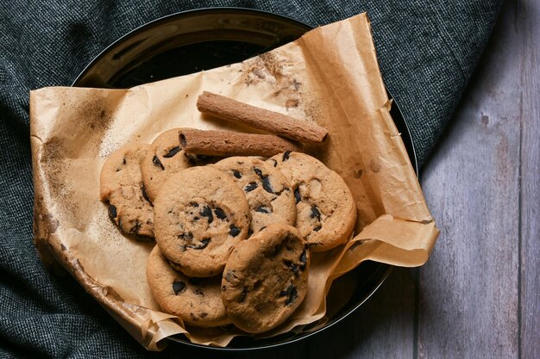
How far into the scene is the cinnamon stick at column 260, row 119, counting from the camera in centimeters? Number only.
58
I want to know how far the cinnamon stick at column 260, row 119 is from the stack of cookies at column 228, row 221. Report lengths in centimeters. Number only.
7
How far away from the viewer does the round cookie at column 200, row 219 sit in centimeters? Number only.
53
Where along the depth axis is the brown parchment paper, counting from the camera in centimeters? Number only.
58
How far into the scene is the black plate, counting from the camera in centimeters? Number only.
60
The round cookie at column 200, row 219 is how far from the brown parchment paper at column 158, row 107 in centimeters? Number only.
9
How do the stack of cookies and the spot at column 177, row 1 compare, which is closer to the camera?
stack of cookies
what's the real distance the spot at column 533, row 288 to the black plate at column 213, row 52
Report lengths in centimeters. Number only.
25
